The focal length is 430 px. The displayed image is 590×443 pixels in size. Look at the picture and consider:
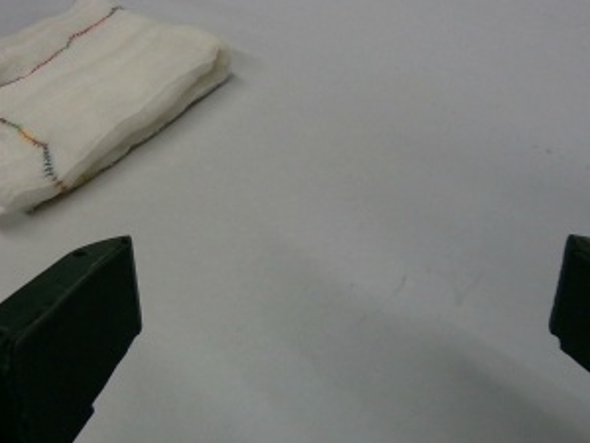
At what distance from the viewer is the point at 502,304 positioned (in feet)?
0.440

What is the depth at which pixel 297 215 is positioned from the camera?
17.1 cm

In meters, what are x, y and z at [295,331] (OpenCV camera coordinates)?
(0.000, 0.037, 0.142)

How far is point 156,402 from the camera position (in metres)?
0.137

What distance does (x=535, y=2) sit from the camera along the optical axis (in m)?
0.224

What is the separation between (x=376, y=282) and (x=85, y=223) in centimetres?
13.0

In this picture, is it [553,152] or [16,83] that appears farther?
[16,83]

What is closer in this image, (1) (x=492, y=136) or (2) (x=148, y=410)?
(2) (x=148, y=410)

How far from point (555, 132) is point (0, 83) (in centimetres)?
28.9

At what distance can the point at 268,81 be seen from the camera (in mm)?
227

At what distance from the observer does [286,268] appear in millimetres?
157

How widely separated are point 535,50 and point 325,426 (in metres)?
0.195

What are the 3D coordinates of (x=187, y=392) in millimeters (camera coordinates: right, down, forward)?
(-34, 55, 137)

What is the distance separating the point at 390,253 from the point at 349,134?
2.54 inches

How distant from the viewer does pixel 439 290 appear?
0.141 metres

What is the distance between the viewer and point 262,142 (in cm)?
20.0

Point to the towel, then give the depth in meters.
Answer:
(65, 93), 0.227 meters

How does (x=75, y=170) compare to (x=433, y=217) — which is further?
(x=75, y=170)
